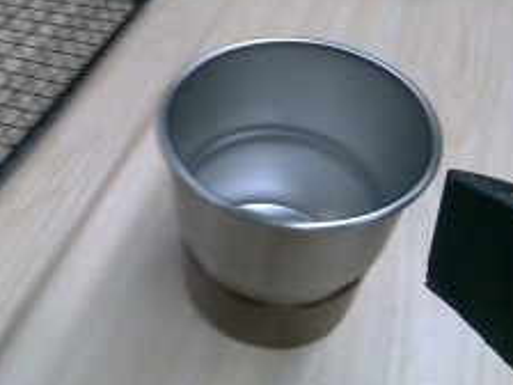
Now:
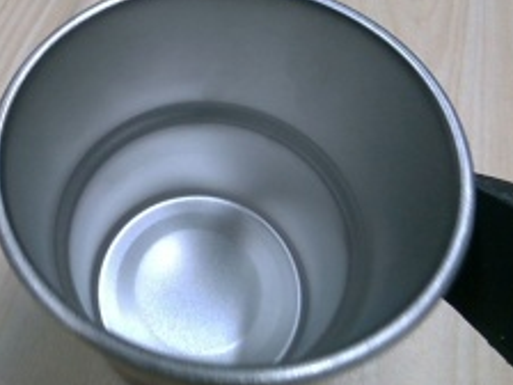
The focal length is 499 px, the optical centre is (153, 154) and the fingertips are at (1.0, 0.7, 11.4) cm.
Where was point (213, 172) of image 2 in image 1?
[283, 177]
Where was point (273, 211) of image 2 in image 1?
[322, 216]
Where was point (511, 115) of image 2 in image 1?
out of view
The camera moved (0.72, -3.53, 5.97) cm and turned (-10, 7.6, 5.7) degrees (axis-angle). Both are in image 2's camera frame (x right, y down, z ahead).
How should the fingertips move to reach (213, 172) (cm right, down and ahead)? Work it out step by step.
In image 1: (283, 177)
Lens distortion: small
Corrected for the turn = (283, 177) rotated by (10, -7.6, -5.7) degrees = (212, 80)
Disparity in y = 80 - 172 = -92 px
Pixels from centre = 80 - 154 = -74 px
Depth = (focal length · move down - pixels from centre · move ahead) / disparity = (499 · (-3.53) - (-74) · 5.97) / (-92) = (-1761.47 - (-441.78)) / (-92) = -1319.69 / (-92) = 14.3 cm
Right of the camera = (x - centre x) · depth / focal length = (213 - 153) · 14.3 / 499 = 1.7 cm
Down from the camera = (y - centre y) · depth / focal length = (172 - 154) · 14.3 / 499 = 0.5 cm
Offset = (right, down, depth) - fingertips = (1.7, 0.5, 14.3) - (1.0, 0.7, 11.4) = (0.7, -0.2, 2.9) cm
Is that point where the fingertips would close? no
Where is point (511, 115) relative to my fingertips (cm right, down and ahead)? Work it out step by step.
In image 1: out of view, so can't triangulate
Depth ≈ 18.4 cm
Right of the camera ≈ 13.4 cm
Down from the camera ≈ -1.4 cm
Offset = (right, down, depth) - fingertips = (13.4, -1.4, 18.4) - (1.0, 0.7, 11.4) = (12.4, -2.1, 7.0) cm
Is that point where the fingertips would close? no
